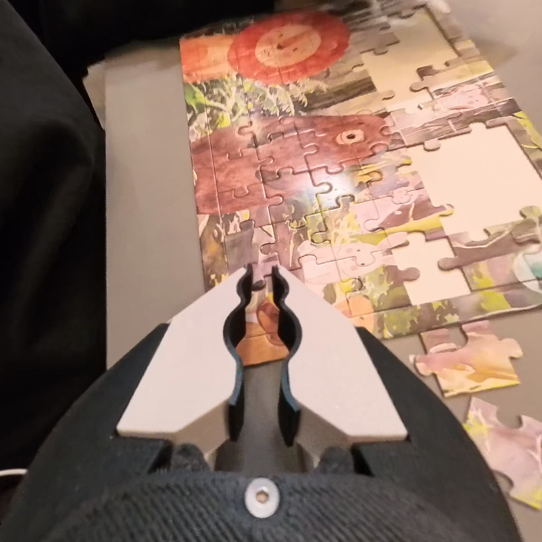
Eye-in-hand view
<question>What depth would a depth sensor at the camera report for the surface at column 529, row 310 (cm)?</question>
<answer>14.7 cm</answer>
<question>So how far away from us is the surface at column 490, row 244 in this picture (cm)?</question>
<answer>16.4 cm</answer>
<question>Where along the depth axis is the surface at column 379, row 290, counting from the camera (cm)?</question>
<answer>16.1 cm</answer>
